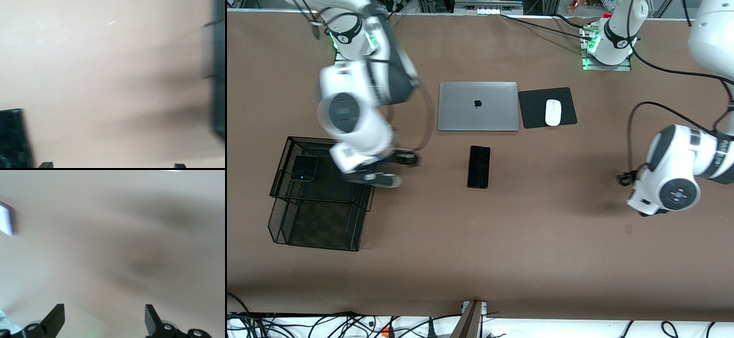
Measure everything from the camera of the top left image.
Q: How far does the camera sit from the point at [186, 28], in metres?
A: ~0.339 m.
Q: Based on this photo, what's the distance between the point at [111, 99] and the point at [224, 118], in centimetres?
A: ~19.1 cm.
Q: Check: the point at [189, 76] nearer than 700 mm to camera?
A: Yes.
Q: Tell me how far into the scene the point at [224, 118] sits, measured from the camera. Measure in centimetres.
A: ~31.1 cm.
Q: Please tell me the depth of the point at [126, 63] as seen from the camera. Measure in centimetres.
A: ~35.4 cm.
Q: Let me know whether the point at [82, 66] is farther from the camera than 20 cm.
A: Yes.
